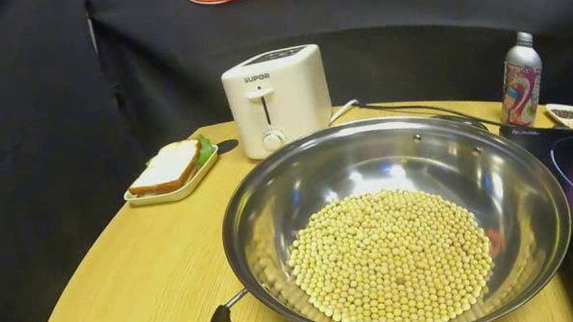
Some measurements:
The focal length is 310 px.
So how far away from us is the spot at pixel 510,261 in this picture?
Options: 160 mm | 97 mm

160 mm

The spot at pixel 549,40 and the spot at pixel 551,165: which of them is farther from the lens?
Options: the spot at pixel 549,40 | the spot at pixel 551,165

the spot at pixel 549,40

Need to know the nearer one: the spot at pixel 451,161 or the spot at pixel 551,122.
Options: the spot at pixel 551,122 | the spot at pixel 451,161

the spot at pixel 451,161

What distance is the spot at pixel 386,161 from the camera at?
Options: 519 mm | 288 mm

288 mm

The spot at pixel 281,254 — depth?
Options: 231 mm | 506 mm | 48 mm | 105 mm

231 mm

